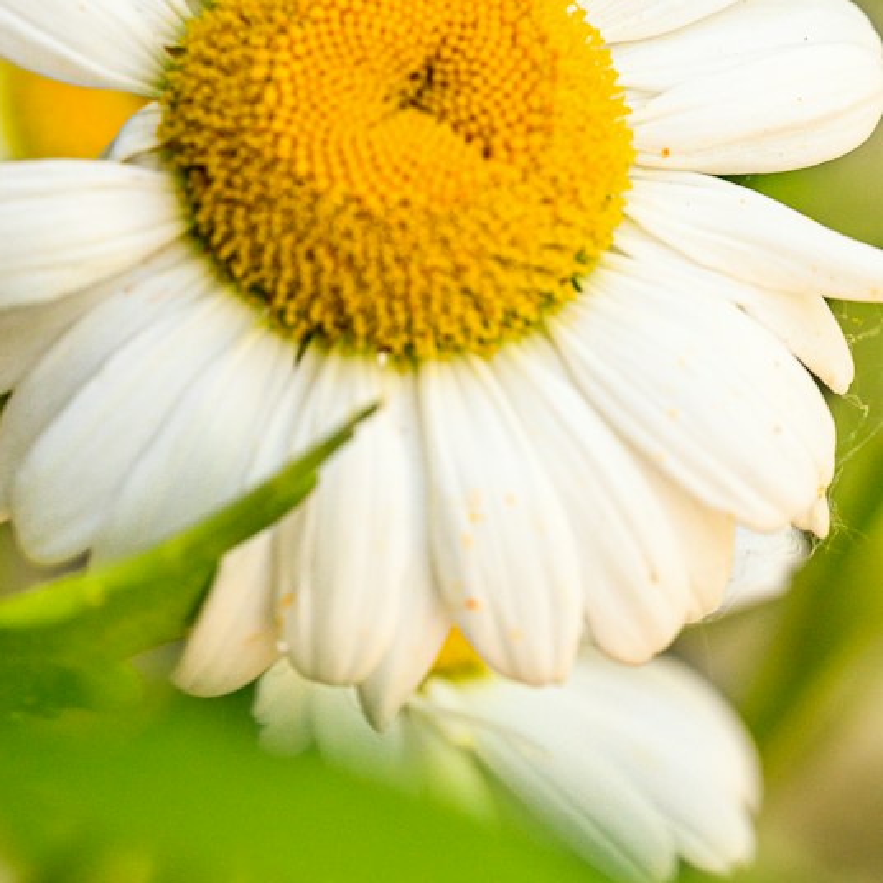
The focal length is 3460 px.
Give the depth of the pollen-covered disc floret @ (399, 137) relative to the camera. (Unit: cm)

I'd say 15.0 cm.

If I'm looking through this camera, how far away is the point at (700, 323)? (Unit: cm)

I'd say 14.6 cm.

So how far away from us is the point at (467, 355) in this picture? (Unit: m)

Approximately 0.147 m.

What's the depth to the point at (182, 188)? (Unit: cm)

Around 15.0 cm.

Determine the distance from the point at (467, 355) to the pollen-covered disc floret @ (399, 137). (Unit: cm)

I get 1.0 cm.

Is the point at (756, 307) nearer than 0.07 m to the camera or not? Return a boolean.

false

